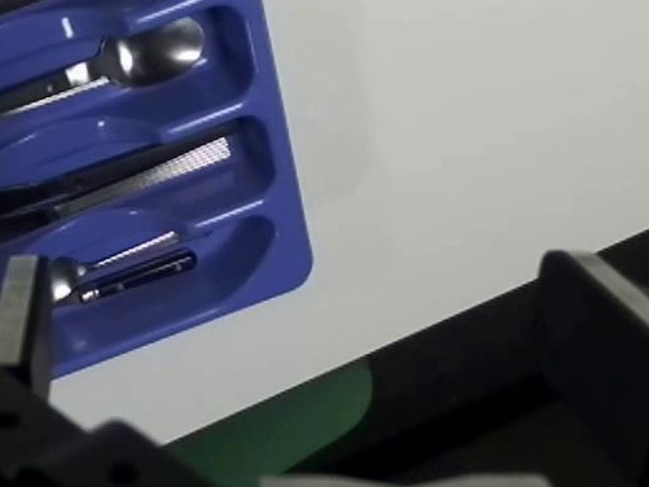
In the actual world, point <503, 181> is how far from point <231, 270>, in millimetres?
208 mm

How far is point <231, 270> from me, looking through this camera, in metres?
0.565 m

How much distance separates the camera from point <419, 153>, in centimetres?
61.1 cm

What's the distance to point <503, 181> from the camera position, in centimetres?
65.5 cm

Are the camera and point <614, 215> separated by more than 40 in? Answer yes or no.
no

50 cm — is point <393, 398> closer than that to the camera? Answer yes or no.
no

